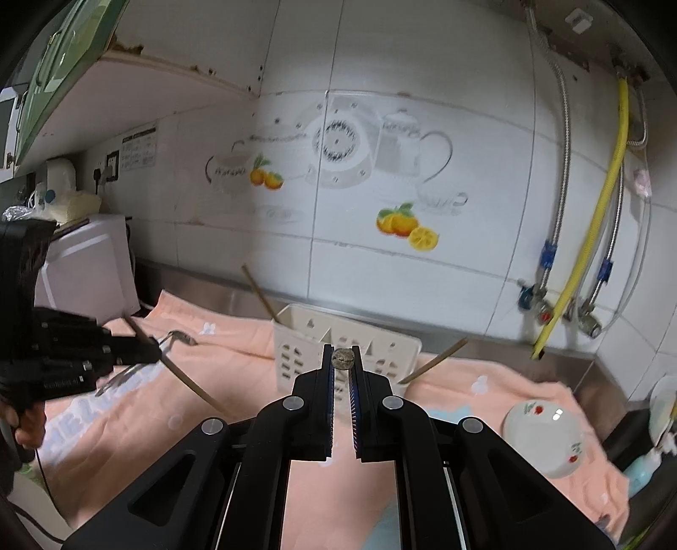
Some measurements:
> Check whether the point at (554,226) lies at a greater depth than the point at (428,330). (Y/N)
N
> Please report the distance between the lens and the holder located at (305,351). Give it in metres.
0.326 metres
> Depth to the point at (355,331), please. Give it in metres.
0.361 metres
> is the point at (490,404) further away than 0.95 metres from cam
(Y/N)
N
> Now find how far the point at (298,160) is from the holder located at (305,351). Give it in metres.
0.289 metres
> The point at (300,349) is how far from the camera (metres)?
0.328 metres
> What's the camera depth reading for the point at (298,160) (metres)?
0.377 metres
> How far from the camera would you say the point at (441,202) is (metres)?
0.350 metres
